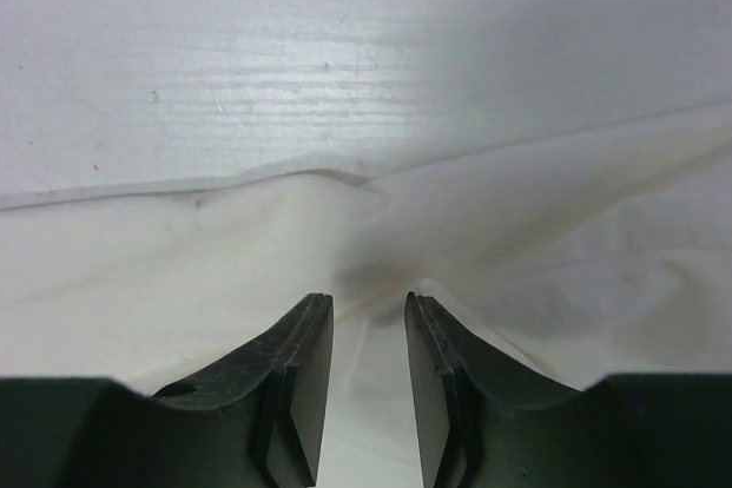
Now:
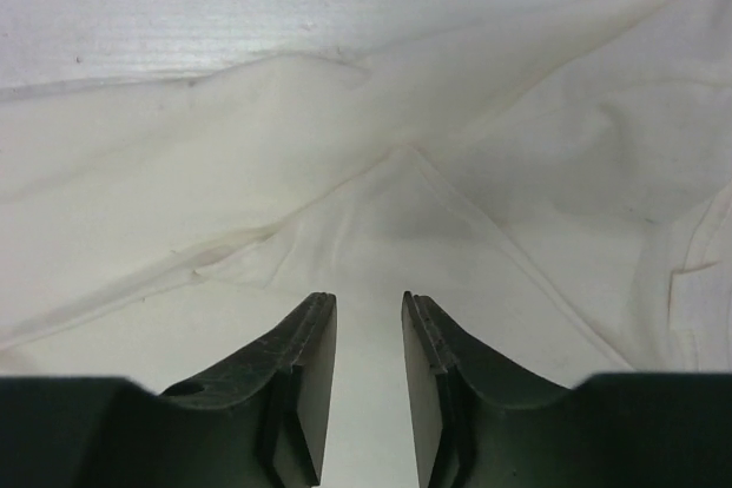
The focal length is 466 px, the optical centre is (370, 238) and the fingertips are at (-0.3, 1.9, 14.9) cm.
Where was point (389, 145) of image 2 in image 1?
[410, 275]
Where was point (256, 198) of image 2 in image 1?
[265, 315]
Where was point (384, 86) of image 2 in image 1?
[408, 206]
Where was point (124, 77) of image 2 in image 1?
[140, 185]
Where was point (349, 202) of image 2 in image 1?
[363, 327]
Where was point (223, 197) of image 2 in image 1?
[233, 310]
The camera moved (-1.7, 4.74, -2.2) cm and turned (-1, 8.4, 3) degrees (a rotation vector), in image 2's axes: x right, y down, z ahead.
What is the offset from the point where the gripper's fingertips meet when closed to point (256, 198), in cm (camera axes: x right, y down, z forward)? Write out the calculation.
In image 1: (265, 315)
Lens distortion: small
Without the rotation = (265, 315) rotated by (1, -8.4, -3) degrees = (195, 317)
Shift in y = 317 − 198 = 119 px
Pixels from centre = 317 − 238 = 79 px
Depth = (focal length × move down − pixels from centre × move ahead) ÷ shift = (466 × 4.74 − 79 × (-2.2)) ÷ 119 = (2208.84 − (-173.8)) ÷ 119 = 2382.64 ÷ 119 = 20.0 cm
Right of the camera = (x − centre x) × depth ÷ focal length = (256 − 370) × 20.0 ÷ 466 = -4.9 cm
Down from the camera = (y − centre y) × depth ÷ focal length = (198 − 238) × 20.0 ÷ 466 = -1.7 cm
From the fingertips = (right, down, depth) − fingertips = (-4.9, -1.7, 20.0) − (-0.3, 1.9, 14.9) = (-4.6, -3.6, 5.1) cm
Would closing now pinch that exact spot? no
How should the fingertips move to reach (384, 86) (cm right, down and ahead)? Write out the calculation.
In image 1: (408, 206)
Lens distortion: small
Without the rotation = (408, 206) rotated by (1, -8.4, -3) degrees = (338, 198)
Shift in y = 198 − 86 = 112 px
Pixels from centre = 198 − 238 = -40 px
Depth = (focal length × move down − pixels from centre × move ahead) ÷ shift = (466 × 4.74 − (-40) × (-2.2)) ÷ 112 = (2208.84 − 88) ÷ 112 = 2120.84 ÷ 112 = 18.9 cm
Right of the camera = (x − centre x) × depth ÷ focal length = (384 − 370) × 18.9 ÷ 466 = 0.6 cm
Down from the camera = (y − centre y) × depth ÷ focal length = (86 − 238) × 18.9 ÷ 466 = -6.2 cm
From the fingertips = (right, down, depth) − fingertips = (0.6, -6.2, 18.9) − (-0.3, 1.9, 14.9) = (0.9, -8.1, 4.0) cm
Would closing now pinch that exact spot? no
